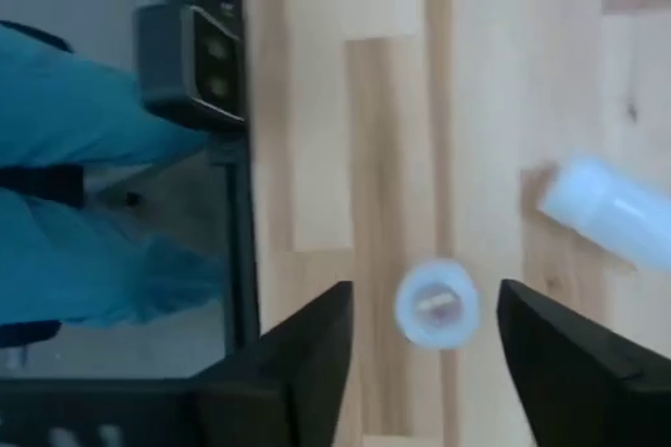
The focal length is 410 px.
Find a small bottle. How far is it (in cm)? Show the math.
Position in the image: (643, 226)
Edges: (606, 249), (639, 184)
Size in pixels = sqrt((639 - 606)^2 + (249 - 184)^2) = 73 px
Actual size: about 3.2 cm
Distance from the camera = focal length * actual size / size in pixels = 410 * 3.2 / 73 = 18.0 cm
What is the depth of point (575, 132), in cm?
20.2
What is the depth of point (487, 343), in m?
0.211
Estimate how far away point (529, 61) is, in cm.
20.4
